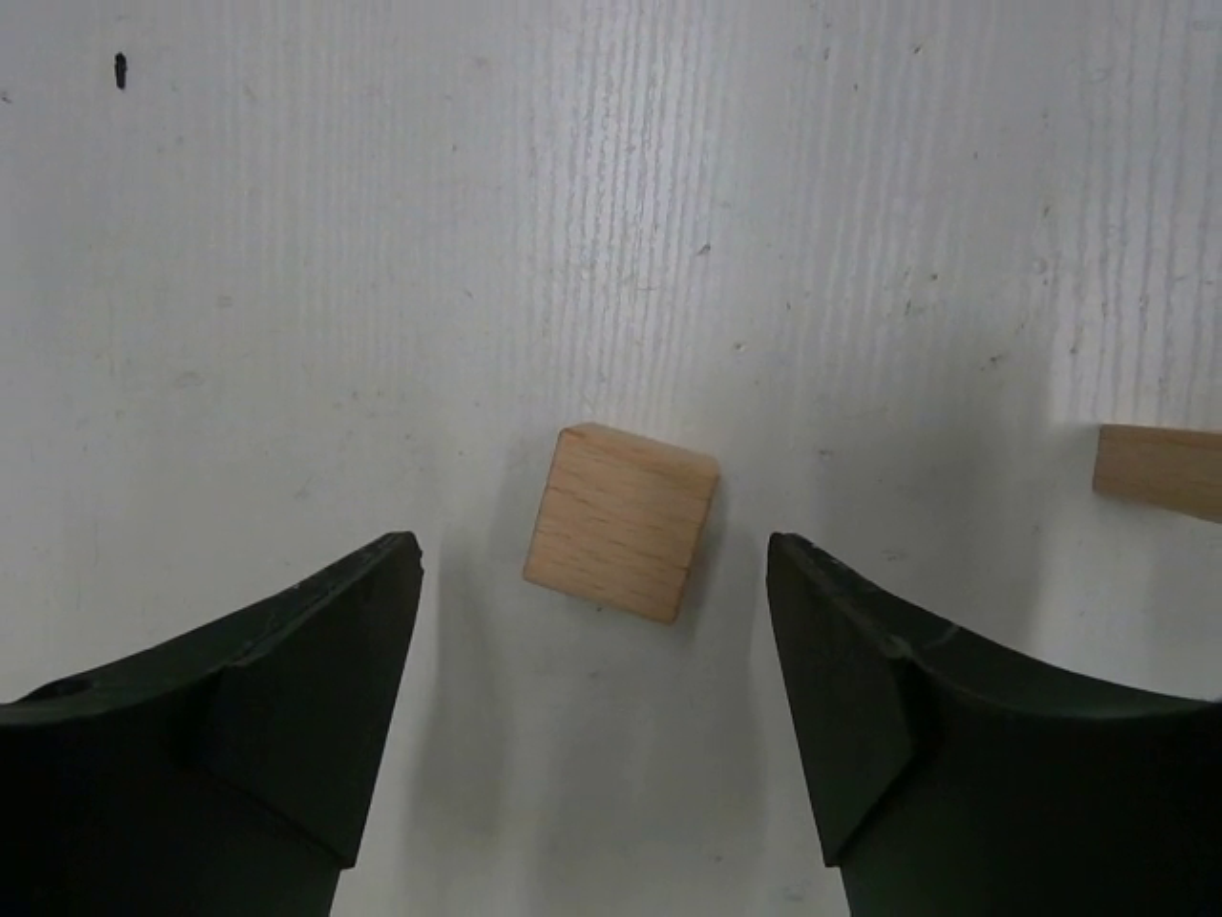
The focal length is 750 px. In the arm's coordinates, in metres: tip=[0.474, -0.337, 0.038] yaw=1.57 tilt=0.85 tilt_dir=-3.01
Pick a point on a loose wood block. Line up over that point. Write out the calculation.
Loose wood block: pixel (621, 522)
Where the gripper would land: (587, 550)
Error right in the picture ≈ 0.008 m
Error up in the picture ≈ 0.007 m
Picture right, in the arm's axes = (cos(yaw), sin(yaw)) = (cos(1.57), sin(1.57)) = (0.001, 1.000)
Picture up, in the arm's axes = (-sin(yaw), cos(yaw)) = (-1.000, 0.001)
Move = error right * picture right + error up * picture up = 0.008 * (0.001, 1.000) + 0.007 * (-1.000, 0.001) = (-0.007, 0.008) m
Target = tip + move = (0.474, -0.337) + (-0.007, 0.008) = (0.467, -0.329) m
Distance to move = sqrt((-0.007)^2 + 0.008^2) = 0.011 m
Lined up to begin with (within 0.02 m)? 0.011 < 0.02, so yes
